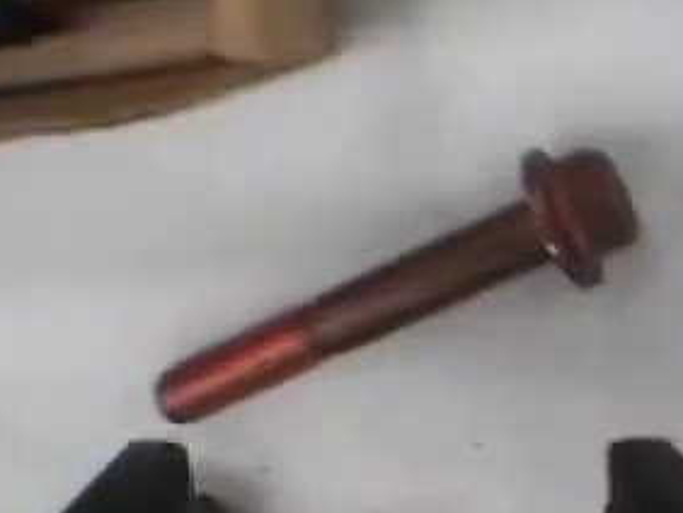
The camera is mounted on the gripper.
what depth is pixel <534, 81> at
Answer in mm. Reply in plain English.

Looking through the camera, pixel <534, 81> is about 171 mm away.

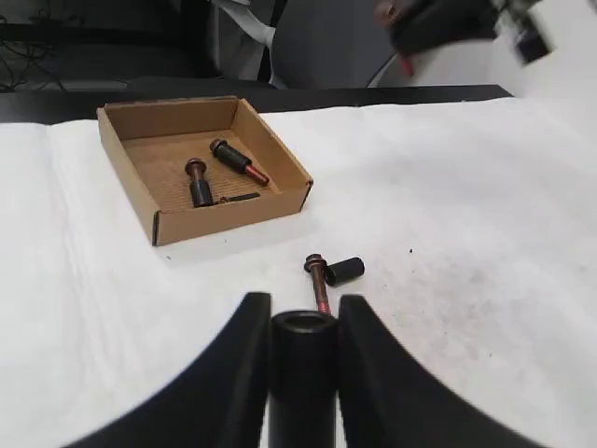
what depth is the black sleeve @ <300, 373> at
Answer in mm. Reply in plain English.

Looking through the camera, the black sleeve @ <300, 373> is about 105 mm away.

